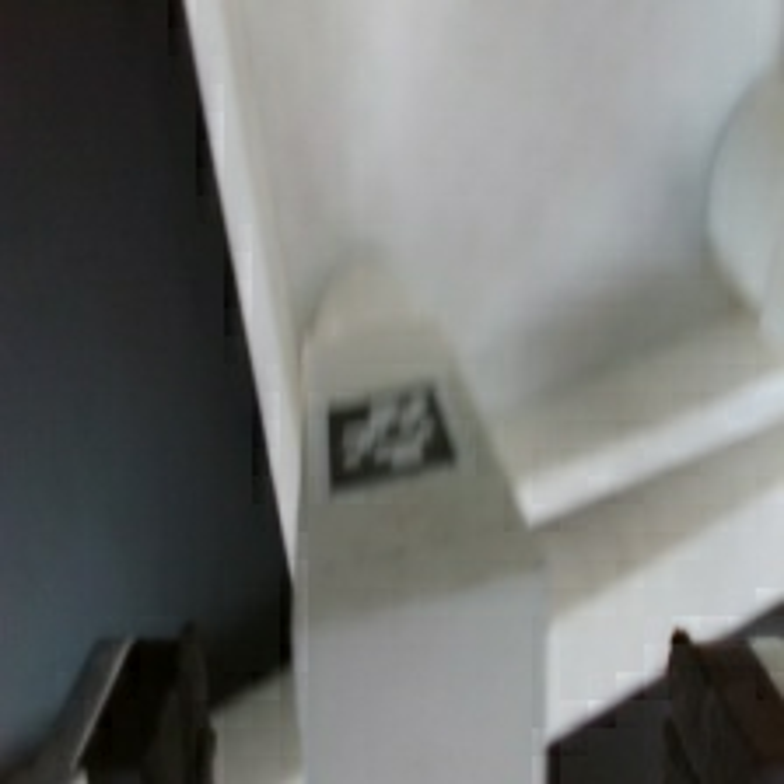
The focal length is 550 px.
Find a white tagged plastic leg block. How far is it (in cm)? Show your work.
Location: (421, 642)
Edges: (302, 528), (523, 528)
Size in pixels = 523 - 302 = 221 px
True size ~ 3.1 cm
Distance = focal length * true size / size in pixels = 550 * 3.1 / 221 = 7.7 cm
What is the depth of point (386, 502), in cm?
8.2
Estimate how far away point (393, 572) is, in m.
0.072
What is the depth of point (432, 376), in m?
0.108
